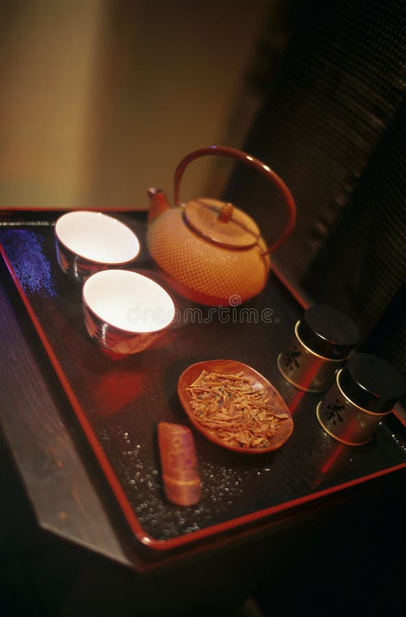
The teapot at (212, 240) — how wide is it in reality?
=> 16 centimetres
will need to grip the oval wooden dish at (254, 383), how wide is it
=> 8 centimetres
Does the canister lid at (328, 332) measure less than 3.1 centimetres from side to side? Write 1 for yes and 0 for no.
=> 0
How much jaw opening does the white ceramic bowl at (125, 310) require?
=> 9 centimetres
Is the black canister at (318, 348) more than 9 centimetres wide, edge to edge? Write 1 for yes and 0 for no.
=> 0
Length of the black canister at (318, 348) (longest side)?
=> 9 centimetres
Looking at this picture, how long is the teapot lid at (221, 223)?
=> 8 centimetres
